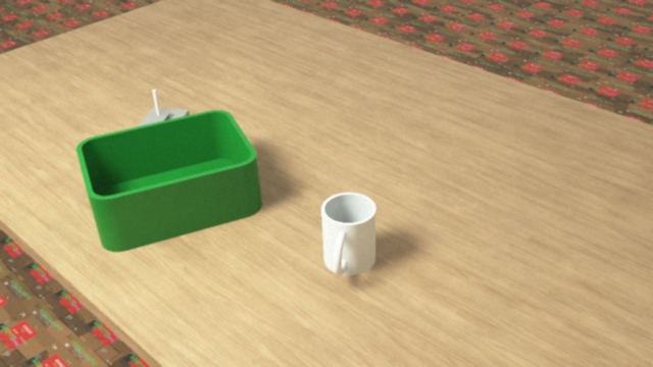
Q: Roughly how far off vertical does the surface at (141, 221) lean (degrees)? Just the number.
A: 0
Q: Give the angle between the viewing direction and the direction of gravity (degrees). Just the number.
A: 56
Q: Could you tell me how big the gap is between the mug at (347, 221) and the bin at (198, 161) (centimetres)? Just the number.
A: 13.6
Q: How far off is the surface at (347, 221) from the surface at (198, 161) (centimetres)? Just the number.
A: 31.7
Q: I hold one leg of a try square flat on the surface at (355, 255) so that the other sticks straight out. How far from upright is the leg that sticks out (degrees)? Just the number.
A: 90
